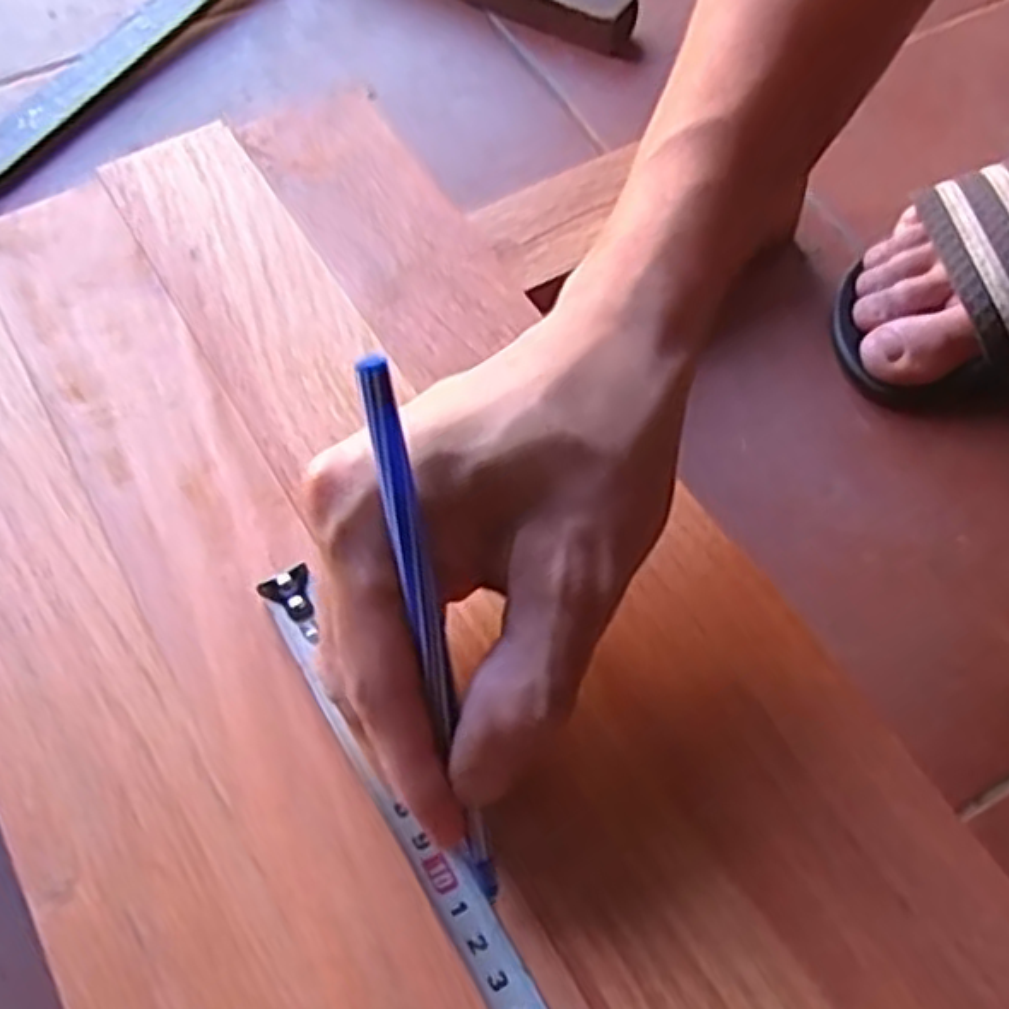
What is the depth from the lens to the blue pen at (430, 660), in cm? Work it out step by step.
Edge pixels: (367, 355), (483, 892)
Physical size across the line of sight ≈ 12.5 cm
Size in the image = √((483 − 367)² + (892 − 355)²) = 549 px
Focal length ≈ 1030 px
Distance from the camera = focal length × physical size ÷ size in the image = 1030 × 12.5 ÷ 549 = 23.5 cm
